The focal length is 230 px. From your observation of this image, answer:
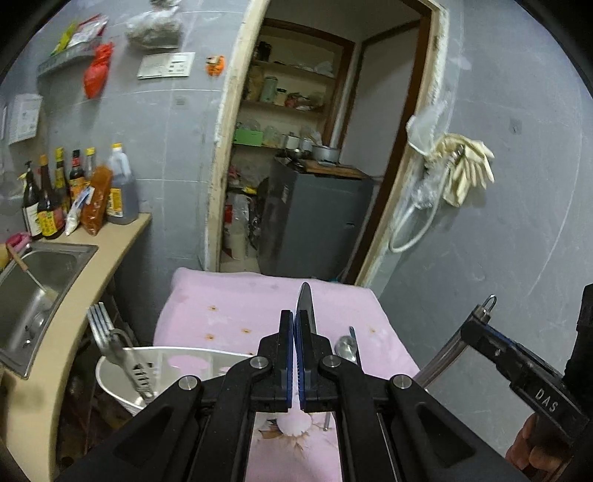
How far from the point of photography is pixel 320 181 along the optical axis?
1.103 metres

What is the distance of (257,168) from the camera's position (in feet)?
5.974

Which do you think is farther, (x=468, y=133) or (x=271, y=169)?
(x=271, y=169)

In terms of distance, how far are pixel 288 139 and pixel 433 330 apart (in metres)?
1.682

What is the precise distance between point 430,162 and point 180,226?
3.037 ft

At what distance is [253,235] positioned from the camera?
178.8 cm

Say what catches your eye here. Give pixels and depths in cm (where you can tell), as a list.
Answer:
- pink cloth [222,297]: 42.3 cm
- thin dark utensil [352,332]: 43.5 cm
- steel sink [22,309]
- spoon [346,349]: 37.8 cm
- doorway [315,148]: 132.4 cm
- pale metal container [108,382]

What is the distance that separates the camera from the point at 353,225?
4.311ft

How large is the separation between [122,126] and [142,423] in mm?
790

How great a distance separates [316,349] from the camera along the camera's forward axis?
3.24 inches

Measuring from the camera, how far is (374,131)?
123.3 cm

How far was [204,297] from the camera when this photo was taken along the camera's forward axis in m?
0.408

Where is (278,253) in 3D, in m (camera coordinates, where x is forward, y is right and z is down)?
(1.320, -0.086, -0.028)

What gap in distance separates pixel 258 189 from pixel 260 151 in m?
0.374

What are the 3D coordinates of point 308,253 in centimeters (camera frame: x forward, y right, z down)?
(133.4, 8.9, -2.7)

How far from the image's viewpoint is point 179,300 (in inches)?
15.09

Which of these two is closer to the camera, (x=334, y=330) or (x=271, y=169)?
(x=334, y=330)

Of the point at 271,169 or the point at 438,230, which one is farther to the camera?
the point at 271,169
